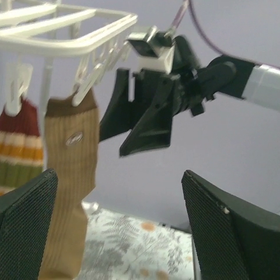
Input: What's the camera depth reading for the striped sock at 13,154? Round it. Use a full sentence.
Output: In this image, the depth of the striped sock at 13,154 is roughly 0.27 metres.
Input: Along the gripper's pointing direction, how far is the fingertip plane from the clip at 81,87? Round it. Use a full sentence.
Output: In the pointing direction, the distance still to close between the jaws and the clip at 81,87 is 0.16 metres.
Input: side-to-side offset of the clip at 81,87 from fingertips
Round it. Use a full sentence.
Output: The side offset from the fingertips to the clip at 81,87 works out to 0.05 metres left.
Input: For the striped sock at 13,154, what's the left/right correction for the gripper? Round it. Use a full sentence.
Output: The lateral offset of the striped sock at 13,154 from the gripper fingertips is 0.12 metres left.
